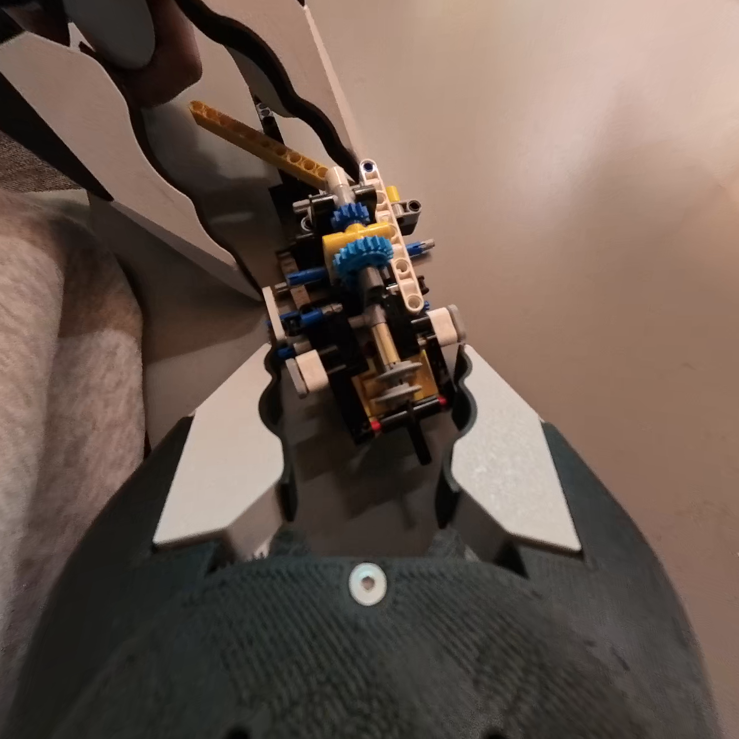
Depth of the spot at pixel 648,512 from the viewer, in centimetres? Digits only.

15

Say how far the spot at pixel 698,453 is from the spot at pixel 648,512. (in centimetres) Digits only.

4

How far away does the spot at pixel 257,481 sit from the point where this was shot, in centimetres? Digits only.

7

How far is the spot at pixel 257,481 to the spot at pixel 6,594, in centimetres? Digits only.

8

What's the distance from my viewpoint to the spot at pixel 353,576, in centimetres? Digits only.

5

